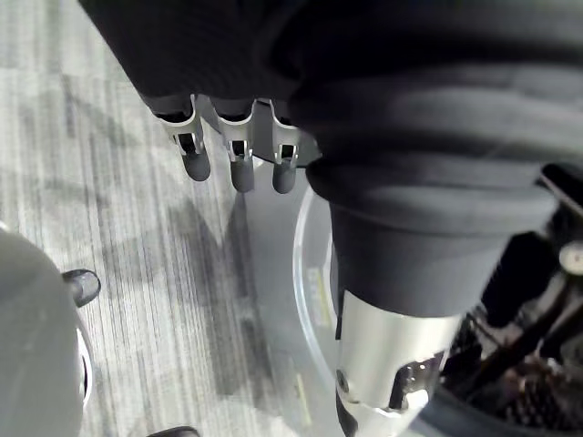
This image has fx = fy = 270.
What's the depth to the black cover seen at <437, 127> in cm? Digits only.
4.7

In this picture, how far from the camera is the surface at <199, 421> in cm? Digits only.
55.1

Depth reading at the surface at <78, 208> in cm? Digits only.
51.4

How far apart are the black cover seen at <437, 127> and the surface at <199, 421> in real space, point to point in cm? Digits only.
68.2

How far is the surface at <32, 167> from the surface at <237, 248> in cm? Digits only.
39.9

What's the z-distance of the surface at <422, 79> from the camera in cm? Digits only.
4.6

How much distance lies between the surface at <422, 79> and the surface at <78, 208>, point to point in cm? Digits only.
63.4

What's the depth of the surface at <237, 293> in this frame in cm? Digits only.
62.7

